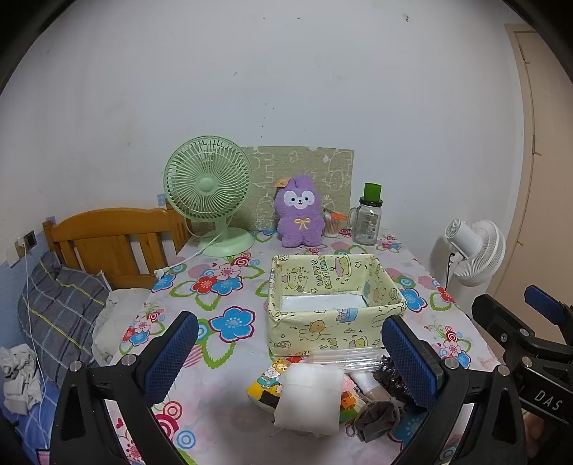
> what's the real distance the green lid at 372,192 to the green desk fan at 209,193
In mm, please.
441
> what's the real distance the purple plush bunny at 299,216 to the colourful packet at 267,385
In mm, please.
466
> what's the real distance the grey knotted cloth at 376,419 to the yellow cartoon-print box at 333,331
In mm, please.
135
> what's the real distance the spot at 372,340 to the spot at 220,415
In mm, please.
244
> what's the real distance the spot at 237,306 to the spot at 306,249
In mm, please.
285
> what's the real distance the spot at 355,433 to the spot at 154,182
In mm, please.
852
